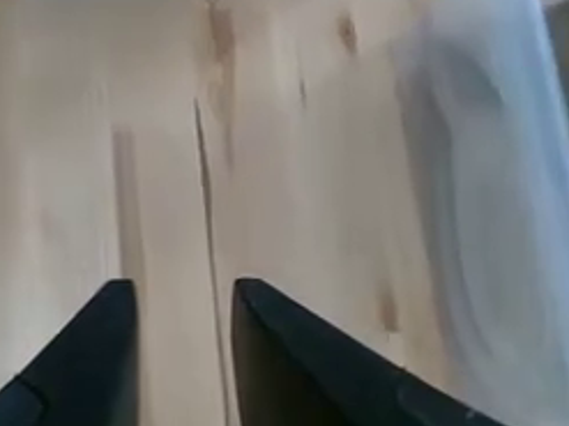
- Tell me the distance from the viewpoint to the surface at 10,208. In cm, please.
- about 34.8 centimetres
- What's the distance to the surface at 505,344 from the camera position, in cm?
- about 36.4 centimetres
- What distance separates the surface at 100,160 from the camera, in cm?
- about 36.3 centimetres
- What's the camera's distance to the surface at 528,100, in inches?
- about 10.4 inches
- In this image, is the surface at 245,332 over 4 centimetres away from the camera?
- yes
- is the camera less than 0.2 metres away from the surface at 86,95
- no
